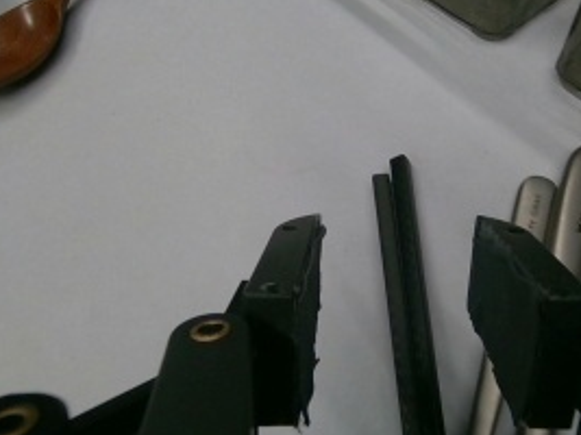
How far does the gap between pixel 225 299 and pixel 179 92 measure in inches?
3.99

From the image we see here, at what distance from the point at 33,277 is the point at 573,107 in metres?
0.211

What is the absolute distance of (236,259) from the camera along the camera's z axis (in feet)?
0.553

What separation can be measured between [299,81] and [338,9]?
47 mm

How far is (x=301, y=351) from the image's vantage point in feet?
0.244

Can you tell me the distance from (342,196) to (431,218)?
33mm

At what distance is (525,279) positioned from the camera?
0.227ft

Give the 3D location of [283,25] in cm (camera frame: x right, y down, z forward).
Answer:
(-0.2, -9.0, 22.4)

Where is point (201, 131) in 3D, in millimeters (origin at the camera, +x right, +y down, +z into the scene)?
(-36, -36, 201)

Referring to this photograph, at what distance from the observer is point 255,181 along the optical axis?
0.601 feet

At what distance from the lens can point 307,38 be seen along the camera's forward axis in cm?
21.6

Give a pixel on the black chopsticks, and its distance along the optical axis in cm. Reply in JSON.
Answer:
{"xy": [410, 316], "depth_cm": 14.2}

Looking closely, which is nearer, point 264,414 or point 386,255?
point 264,414

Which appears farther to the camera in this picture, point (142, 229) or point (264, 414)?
point (142, 229)

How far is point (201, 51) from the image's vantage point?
22.6cm

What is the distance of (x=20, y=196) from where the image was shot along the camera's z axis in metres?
0.203

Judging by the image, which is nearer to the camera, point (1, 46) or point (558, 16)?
point (558, 16)

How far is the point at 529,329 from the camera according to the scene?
0.067 metres
